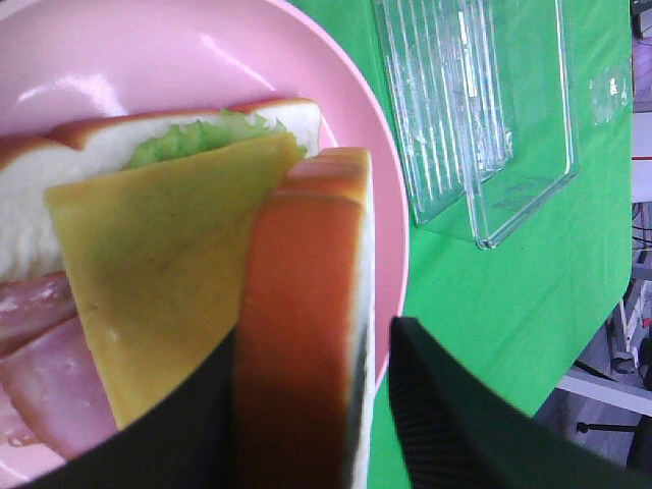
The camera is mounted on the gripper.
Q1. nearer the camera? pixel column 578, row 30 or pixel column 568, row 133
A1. pixel column 568, row 133

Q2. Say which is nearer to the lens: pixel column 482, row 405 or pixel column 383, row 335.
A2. pixel column 482, row 405

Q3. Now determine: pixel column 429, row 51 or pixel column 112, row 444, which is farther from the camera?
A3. pixel column 429, row 51

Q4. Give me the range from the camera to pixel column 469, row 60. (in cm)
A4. about 32.5 centimeters

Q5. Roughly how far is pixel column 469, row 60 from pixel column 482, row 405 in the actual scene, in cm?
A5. about 28.8 centimeters

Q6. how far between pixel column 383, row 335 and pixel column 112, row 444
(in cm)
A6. about 18.8 centimeters

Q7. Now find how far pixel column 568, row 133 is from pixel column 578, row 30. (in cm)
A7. about 17.4 centimeters

